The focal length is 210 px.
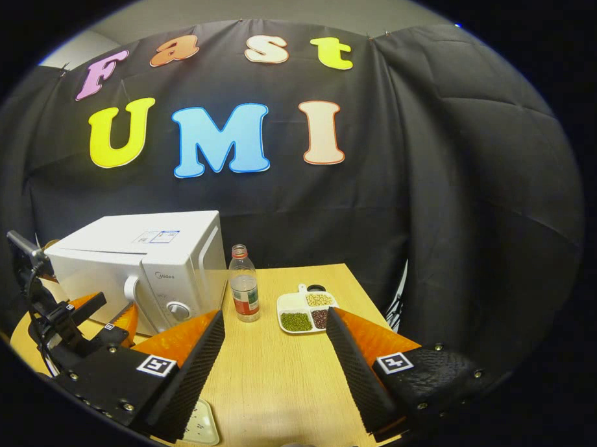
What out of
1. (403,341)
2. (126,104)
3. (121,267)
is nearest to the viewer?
(403,341)

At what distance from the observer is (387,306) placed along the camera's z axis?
950 millimetres

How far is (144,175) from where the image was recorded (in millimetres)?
577

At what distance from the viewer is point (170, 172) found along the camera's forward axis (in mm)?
603

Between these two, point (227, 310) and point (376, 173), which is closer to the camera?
point (227, 310)

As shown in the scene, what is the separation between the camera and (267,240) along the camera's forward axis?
0.733 meters

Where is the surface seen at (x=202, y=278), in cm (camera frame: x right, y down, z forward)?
(-16.8, 11.3, 32.9)

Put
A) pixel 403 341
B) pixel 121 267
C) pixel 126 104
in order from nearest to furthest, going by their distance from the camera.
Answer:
pixel 403 341 → pixel 121 267 → pixel 126 104

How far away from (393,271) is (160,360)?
3.229ft

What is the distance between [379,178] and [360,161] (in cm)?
10.8

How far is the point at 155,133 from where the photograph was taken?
0.545 metres

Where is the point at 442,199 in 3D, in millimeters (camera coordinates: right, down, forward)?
(522, -97, 608)

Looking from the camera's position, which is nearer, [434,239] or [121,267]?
[121,267]

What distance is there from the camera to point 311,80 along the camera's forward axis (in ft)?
2.065

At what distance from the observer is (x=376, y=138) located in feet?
2.378

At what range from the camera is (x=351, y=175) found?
74.1cm

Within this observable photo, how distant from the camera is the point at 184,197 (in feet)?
2.088

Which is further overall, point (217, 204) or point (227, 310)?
point (217, 204)

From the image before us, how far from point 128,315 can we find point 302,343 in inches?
13.34

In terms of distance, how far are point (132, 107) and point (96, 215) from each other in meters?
0.523

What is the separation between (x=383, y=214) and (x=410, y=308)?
476 millimetres

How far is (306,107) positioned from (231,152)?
332 millimetres

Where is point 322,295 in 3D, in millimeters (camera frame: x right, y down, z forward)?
(67, 214, 518)
